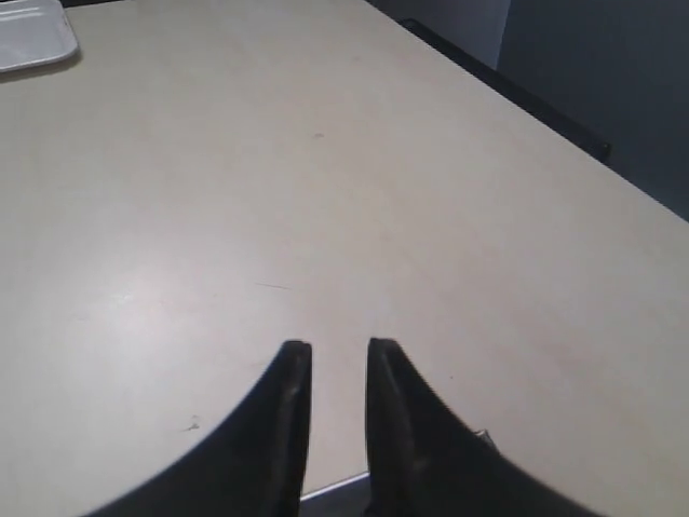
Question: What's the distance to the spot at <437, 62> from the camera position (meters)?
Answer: 0.583 m.

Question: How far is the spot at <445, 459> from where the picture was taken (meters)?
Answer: 0.074 m.

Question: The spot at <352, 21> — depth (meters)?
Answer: 0.661 m.

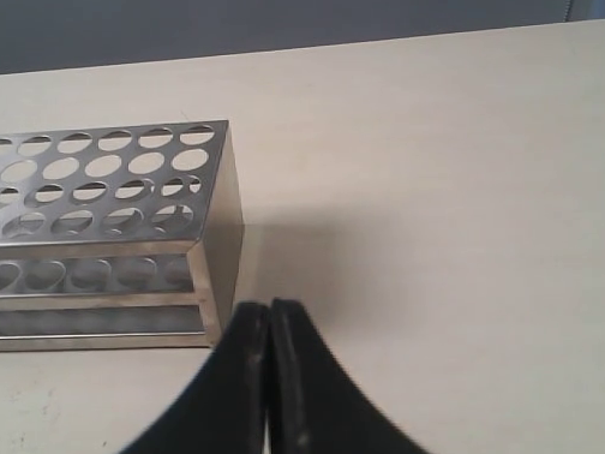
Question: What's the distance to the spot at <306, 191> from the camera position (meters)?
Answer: 0.446 m.

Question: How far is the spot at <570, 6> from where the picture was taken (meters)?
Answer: 0.843 m.

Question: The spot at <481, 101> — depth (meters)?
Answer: 0.524 m.

